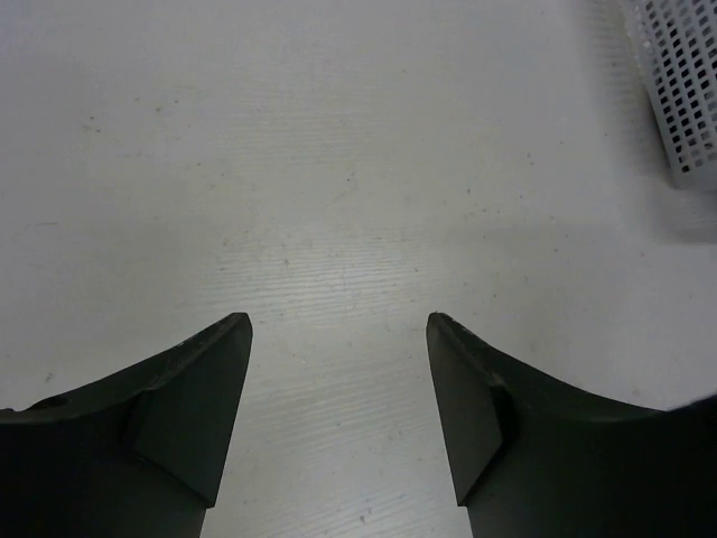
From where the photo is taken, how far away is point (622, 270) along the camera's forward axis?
0.392 metres

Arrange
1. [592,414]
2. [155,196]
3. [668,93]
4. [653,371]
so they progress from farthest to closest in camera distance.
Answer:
[668,93] > [653,371] > [155,196] > [592,414]

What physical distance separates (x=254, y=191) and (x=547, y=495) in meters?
0.265

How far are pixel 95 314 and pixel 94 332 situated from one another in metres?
0.010

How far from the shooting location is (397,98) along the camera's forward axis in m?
0.348

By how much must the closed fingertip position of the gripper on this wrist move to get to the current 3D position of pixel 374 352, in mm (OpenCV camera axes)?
(22, 36, 150)

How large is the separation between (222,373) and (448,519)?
245mm

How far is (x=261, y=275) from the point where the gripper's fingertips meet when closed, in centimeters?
14.6

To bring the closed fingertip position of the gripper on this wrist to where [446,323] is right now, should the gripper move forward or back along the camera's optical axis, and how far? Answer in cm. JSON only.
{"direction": "back", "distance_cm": 2.2}

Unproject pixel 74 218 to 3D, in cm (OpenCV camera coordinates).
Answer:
(-16.2, -3.4, 25.5)

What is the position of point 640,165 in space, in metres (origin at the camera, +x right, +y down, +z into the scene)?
(0.287, -0.109, 0.427)

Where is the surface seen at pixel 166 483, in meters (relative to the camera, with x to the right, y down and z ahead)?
(-0.036, 0.041, 0.085)

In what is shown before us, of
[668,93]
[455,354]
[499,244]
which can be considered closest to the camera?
[455,354]

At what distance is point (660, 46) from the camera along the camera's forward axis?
1.388 ft

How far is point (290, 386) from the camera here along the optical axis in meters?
0.277

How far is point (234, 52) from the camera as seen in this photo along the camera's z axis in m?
0.309

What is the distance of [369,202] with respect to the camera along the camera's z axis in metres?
0.321

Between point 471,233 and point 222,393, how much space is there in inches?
10.56

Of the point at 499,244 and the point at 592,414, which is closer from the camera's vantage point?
the point at 592,414

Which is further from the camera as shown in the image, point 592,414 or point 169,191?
point 169,191

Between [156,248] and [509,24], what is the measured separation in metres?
0.374

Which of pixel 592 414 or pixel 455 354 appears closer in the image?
pixel 592 414

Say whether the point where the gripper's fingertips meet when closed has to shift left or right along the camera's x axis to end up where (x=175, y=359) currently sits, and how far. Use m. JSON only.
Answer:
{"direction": "left", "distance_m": 0.035}

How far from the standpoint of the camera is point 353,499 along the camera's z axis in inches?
10.87

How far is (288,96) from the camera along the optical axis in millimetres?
316

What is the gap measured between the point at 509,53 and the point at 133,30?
31.4 cm

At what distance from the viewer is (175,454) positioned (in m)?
0.089
